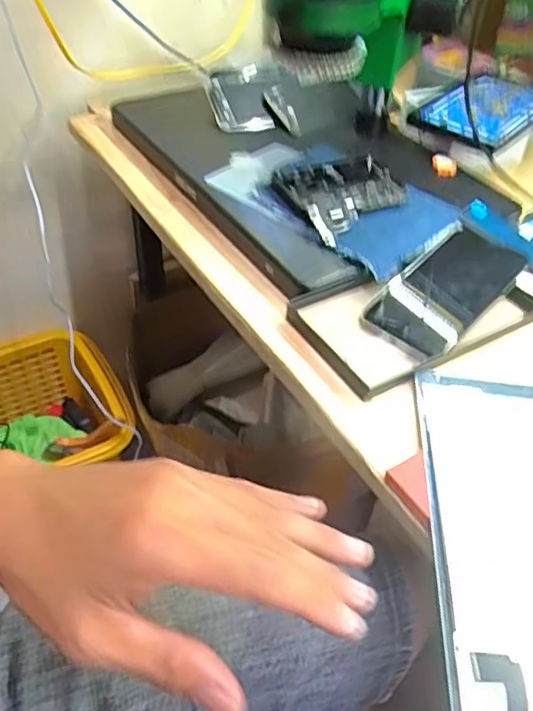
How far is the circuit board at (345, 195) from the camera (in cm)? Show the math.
Endpoints: (295, 215), (378, 161)
Physical span: about 8.5 cm
Span in the image = sqrt((378 - 295)^2 + (215 - 161)^2) = 99 px
Focal length: about 600 px
Distance = focal length * physical span / span in the image = 600 * 8.5 / 99 = 51.5 cm
